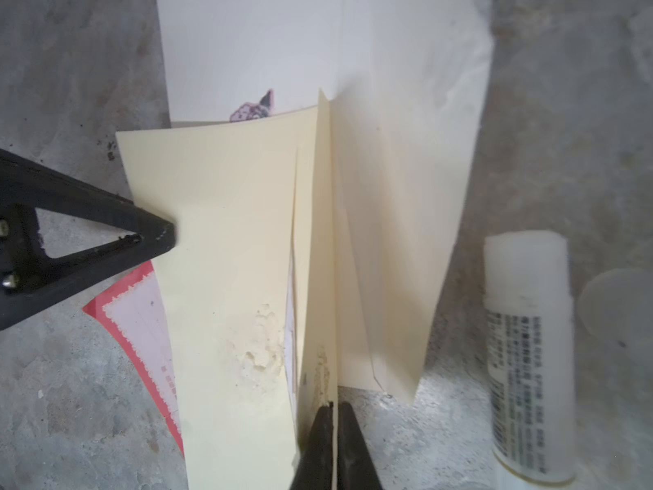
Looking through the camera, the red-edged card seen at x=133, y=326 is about 18 cm away.
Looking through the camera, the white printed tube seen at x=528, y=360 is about 9 cm away.
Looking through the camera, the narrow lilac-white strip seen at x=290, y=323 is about 14 cm away.
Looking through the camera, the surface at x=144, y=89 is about 17 cm away.
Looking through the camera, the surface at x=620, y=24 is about 9 cm away.
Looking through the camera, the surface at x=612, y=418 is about 10 cm away.
